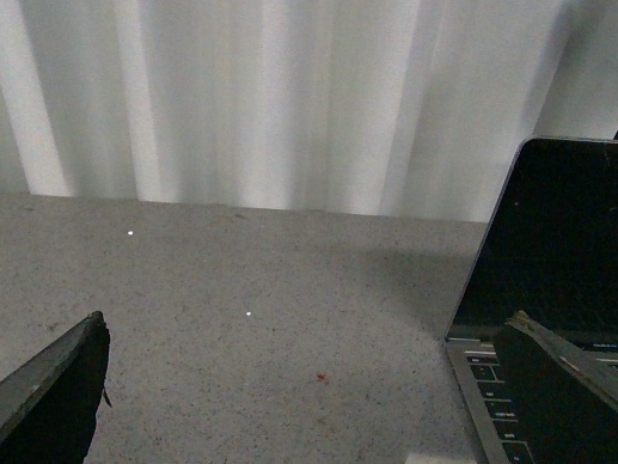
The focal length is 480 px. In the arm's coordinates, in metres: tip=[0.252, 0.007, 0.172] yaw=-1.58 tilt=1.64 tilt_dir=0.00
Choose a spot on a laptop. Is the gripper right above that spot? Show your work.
Laptop: at (560, 258)
Where the gripper would land: below the image
Gap right in the image: about 0.223 m
Gap up in the image: about 0.234 m
Image right, in the arm's axes = (cos(yaw), sin(yaw)) = (cos(-1.58), sin(-1.58)) = (-0.009, -1.000)
Image up, in the arm's axes = (-sin(yaw), cos(yaw)) = (1.000, -0.009)
Move = gap right * image right + gap up * image up = 0.223 * (-0.009, -1.000) + 0.234 * (1.000, -0.009) = (0.232, -0.225) m
Goal = tip + move = (0.252, 0.007) + (0.232, -0.225) = (0.484, -0.218) m
Distance to move = sqrt(0.232^2 + (-0.225)^2) = 0.323 m
Lined up (within 0.02 m)? 0.323 >= 0.02, so no
